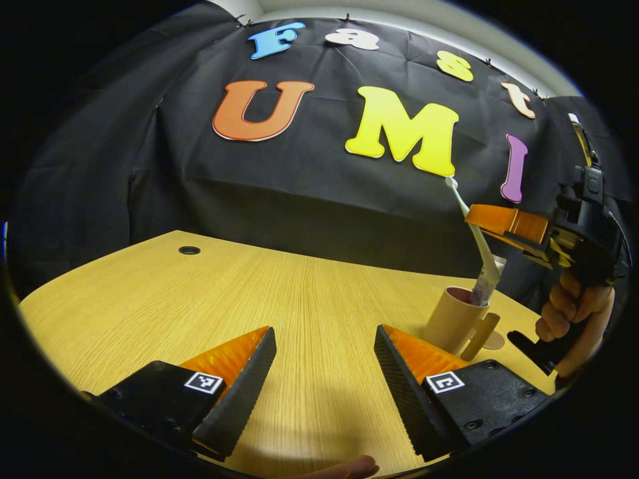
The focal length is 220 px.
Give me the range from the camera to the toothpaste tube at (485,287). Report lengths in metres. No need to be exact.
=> 0.19 metres
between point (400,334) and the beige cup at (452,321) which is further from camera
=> The beige cup at (452,321)
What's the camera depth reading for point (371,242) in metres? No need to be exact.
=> 0.60 metres
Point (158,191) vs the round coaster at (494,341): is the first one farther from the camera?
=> Yep
